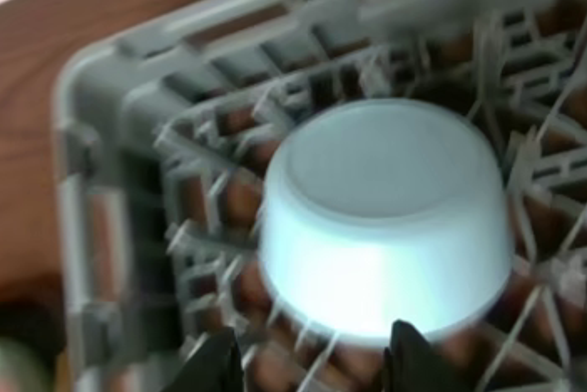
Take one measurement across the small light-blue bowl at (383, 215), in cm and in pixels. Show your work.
Real size ≈ 10.3 cm
Edge pixels: (260, 239), (505, 204)
Size in the image = √((505 − 260)² + (239 − 204)²) = 247 px
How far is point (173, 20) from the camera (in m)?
0.28
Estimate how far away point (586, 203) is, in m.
0.28
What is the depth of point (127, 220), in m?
0.31
